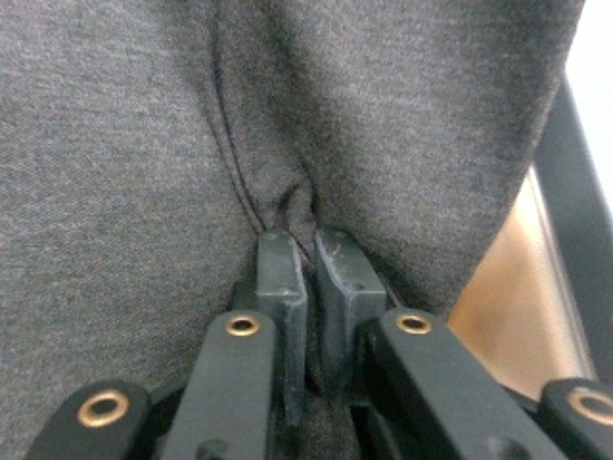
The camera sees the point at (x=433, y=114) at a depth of 3.4 inches.
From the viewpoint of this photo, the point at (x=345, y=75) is 3.8 inches away.
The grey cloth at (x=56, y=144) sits 4.0 inches from the camera.
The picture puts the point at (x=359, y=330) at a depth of 3.2 inches.
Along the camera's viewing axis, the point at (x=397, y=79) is 3.6 inches out.
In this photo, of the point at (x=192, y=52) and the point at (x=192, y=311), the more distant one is the point at (x=192, y=52).
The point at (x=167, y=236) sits 4.5 inches from the camera.
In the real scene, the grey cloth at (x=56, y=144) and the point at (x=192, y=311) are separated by 2.2 inches, point to point.
